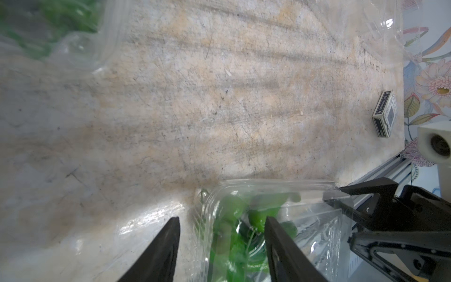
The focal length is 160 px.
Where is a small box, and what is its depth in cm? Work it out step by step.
Pixel: (385, 113)
Edge pixels: (378, 135), (392, 91)
Size in the image = √((392 − 378)² + (135 − 91)²) = 46 px
Real size ≈ 10.4 cm
Distance = focal length × real size / size in the image = 160 × 10.4 / 46 = 36.2 cm
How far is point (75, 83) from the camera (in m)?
0.111
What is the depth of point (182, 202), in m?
0.151
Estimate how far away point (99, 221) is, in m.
0.120
